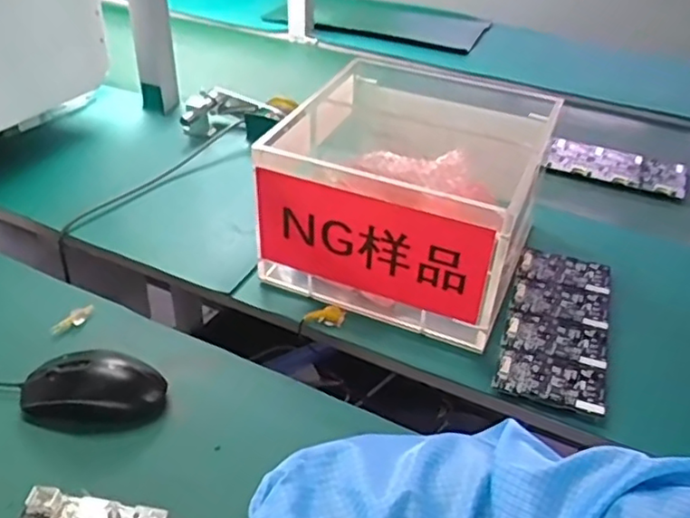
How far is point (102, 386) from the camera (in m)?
0.532
